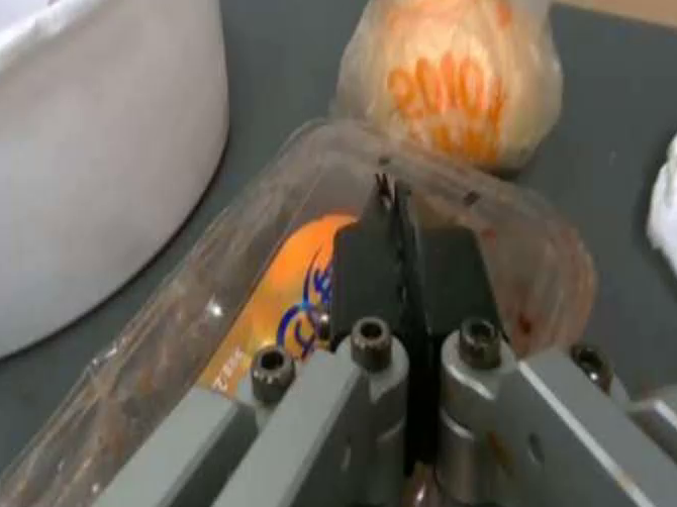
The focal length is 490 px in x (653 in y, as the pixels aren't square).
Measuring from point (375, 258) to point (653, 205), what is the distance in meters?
0.121

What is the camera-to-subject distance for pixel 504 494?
0.091 metres

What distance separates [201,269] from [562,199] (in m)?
0.143

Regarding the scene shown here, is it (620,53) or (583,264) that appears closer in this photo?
(583,264)

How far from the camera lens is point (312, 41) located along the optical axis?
0.291 metres

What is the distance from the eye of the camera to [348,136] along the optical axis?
0.641 ft

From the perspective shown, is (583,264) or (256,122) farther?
(256,122)

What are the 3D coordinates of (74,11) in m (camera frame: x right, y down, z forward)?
(-0.074, -0.051, 0.136)

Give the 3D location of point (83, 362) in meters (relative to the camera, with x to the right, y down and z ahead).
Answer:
(-0.095, 0.030, 0.187)

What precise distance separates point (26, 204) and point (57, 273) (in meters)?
0.027

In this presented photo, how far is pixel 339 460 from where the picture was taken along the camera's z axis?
0.077 meters

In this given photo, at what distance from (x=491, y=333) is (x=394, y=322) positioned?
2.0 cm

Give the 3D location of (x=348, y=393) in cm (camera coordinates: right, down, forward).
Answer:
(0.2, 1.6, 7.9)

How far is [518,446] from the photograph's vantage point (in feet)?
0.272

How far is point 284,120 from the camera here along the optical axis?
250mm

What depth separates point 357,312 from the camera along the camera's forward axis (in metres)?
0.106

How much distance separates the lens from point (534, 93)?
0.176 meters

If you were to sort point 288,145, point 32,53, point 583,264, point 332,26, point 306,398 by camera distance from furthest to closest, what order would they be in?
point 332,26 > point 288,145 > point 583,264 > point 32,53 > point 306,398

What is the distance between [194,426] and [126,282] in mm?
144

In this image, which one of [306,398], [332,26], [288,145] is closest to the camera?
[306,398]

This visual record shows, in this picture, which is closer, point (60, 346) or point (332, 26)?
point (60, 346)

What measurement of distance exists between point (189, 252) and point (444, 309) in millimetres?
134

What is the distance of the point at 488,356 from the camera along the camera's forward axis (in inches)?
3.57
